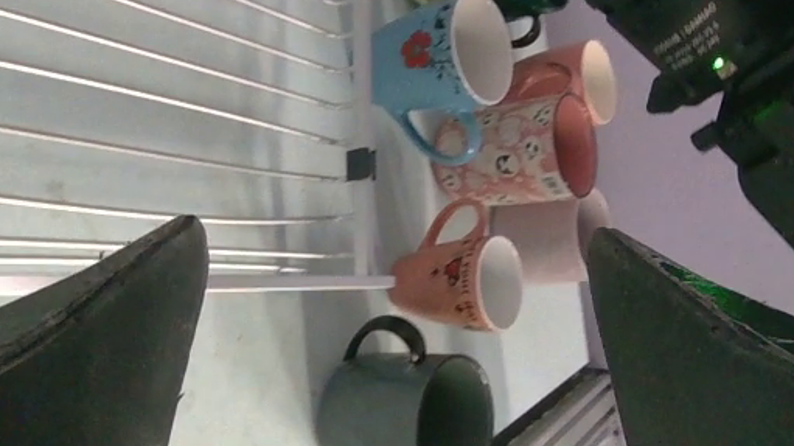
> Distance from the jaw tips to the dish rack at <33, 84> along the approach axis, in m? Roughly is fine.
0.16 m
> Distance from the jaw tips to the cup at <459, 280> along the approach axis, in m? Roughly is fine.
0.15 m
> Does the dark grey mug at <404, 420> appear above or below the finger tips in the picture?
below
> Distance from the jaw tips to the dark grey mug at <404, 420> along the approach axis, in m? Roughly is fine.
0.05 m
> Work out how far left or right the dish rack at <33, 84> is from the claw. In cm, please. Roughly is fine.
left 18 cm
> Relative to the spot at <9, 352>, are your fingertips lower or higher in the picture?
higher
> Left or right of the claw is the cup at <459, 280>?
right
